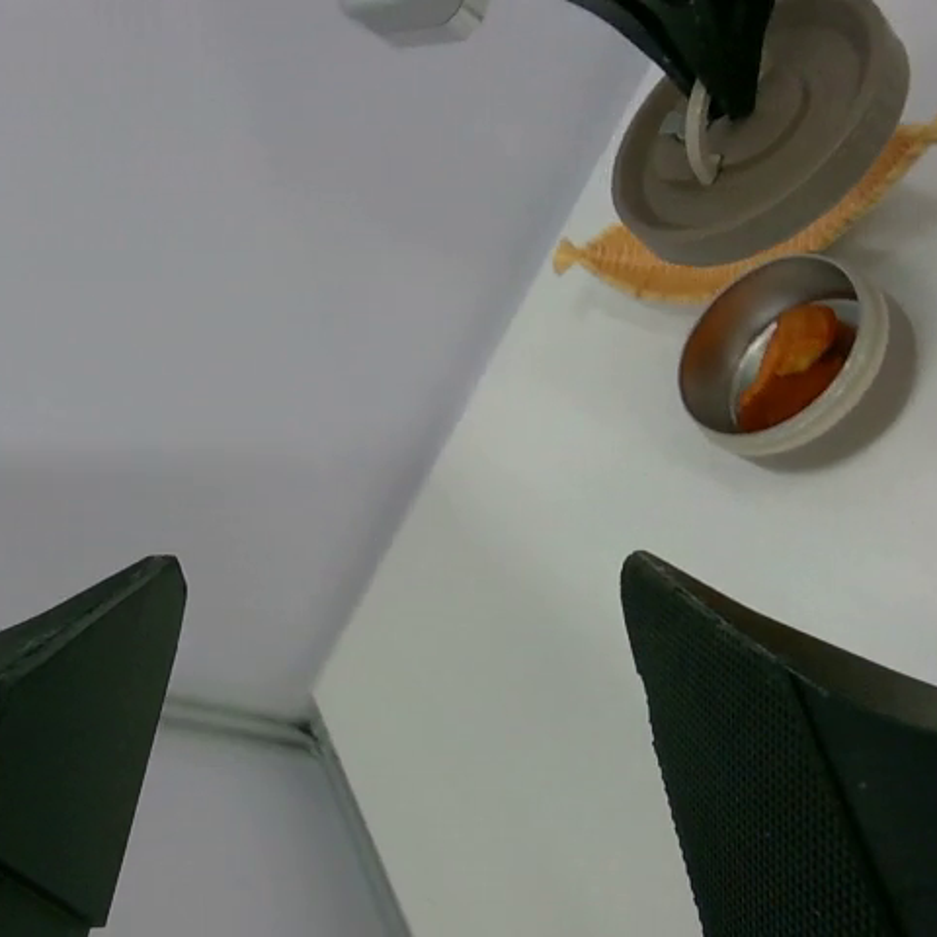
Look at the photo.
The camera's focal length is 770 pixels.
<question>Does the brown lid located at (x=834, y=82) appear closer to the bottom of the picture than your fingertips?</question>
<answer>no</answer>
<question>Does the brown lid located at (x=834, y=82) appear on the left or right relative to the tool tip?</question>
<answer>right</answer>
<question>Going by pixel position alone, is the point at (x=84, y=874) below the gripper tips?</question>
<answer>yes</answer>
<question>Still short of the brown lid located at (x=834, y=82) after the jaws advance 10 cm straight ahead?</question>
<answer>yes</answer>
